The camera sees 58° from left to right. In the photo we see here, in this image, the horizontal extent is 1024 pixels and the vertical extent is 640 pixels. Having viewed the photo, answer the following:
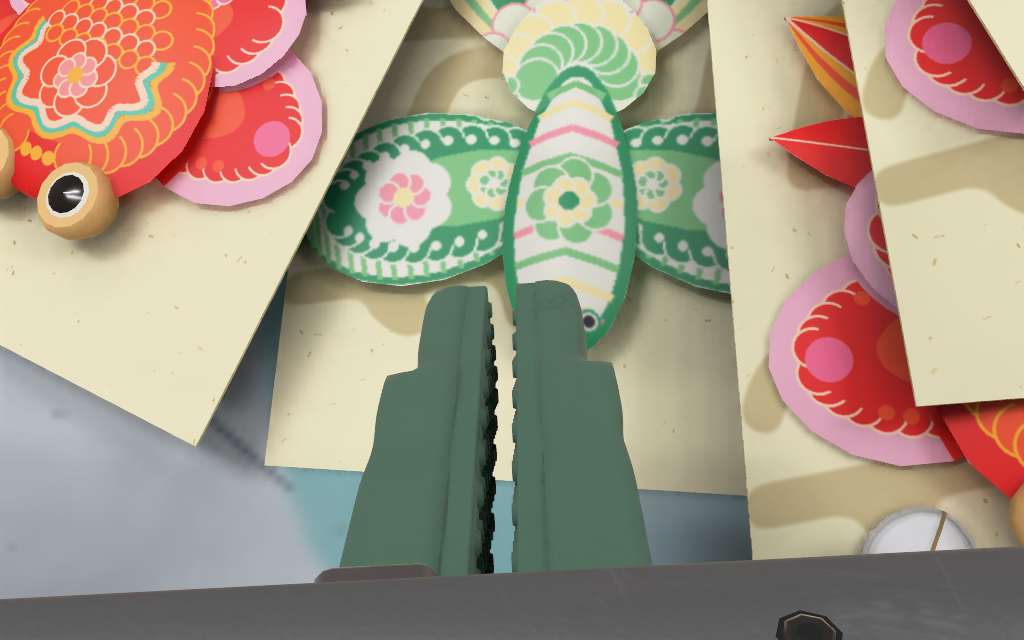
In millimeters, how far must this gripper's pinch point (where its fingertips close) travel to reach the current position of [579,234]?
71

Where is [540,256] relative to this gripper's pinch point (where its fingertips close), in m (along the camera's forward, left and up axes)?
(0.065, -0.008, 0.018)

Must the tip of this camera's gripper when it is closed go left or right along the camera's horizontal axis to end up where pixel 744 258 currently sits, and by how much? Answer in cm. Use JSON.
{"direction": "right", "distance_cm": 5.5}

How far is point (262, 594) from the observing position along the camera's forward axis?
0.250 ft

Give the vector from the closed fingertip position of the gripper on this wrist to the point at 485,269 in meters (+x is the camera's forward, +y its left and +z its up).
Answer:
(0.079, 0.006, 0.016)

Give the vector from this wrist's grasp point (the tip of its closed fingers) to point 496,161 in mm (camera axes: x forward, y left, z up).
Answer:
(79, 3, 44)

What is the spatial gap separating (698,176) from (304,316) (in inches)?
4.34

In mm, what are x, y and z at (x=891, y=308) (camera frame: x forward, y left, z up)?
(202, -84, 3)

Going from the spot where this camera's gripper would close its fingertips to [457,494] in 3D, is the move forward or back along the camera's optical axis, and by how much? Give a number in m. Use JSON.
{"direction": "back", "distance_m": 0.056}

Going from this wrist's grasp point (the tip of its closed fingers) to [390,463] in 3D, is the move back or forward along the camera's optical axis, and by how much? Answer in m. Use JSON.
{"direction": "back", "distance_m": 0.051}

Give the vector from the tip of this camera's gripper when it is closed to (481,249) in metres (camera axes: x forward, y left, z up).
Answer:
(0.075, 0.007, 0.021)

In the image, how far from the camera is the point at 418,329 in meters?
0.242

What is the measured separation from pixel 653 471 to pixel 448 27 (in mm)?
136

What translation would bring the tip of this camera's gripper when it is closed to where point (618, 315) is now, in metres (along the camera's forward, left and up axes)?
(0.072, -0.029, 0.003)

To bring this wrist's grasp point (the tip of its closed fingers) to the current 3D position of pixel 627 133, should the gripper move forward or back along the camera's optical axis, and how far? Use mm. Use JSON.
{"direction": "forward", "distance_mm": 76}

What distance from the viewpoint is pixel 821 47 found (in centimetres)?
22.0

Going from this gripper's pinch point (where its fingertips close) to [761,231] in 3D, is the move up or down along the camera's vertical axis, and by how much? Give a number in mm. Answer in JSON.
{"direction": "up", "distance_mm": 23}

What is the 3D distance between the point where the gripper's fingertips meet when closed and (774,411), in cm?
7.1

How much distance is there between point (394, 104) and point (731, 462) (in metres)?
0.133

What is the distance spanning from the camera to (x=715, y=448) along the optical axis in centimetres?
22.5
